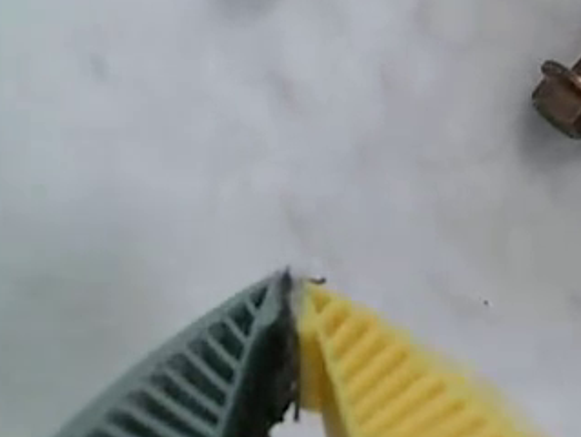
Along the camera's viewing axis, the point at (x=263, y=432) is 11 cm out.
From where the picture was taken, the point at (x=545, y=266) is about 18 cm away.
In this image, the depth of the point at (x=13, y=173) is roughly 20 cm.
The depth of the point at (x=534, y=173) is 18 cm.
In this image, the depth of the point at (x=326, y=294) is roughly 13 cm.
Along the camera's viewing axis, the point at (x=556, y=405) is 19 cm out.
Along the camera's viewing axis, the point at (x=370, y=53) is 18 cm out.
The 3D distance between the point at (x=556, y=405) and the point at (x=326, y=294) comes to 8 cm.
